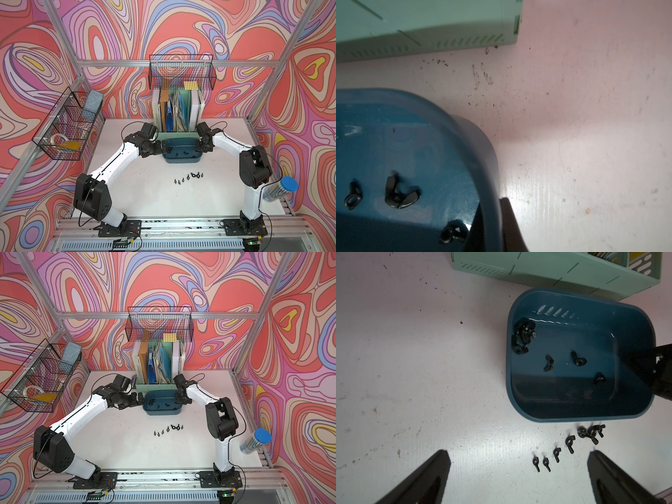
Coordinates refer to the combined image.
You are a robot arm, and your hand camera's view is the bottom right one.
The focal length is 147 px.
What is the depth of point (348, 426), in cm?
18.3
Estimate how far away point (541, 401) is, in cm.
26.8
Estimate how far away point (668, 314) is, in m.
0.399
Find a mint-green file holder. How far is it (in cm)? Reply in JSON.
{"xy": [557, 267], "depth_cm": 20.5}
